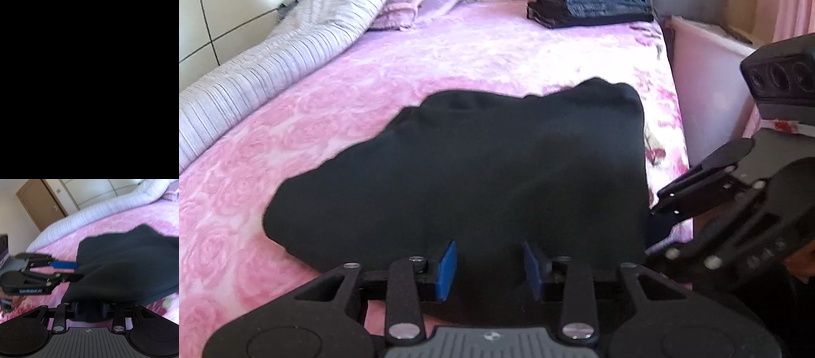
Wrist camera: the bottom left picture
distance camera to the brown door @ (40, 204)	166.5 cm.
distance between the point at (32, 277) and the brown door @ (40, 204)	227.2 cm.
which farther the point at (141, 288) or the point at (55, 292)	The point at (55, 292).
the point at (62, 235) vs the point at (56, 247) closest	The point at (56, 247).
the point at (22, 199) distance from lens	149.7 cm.
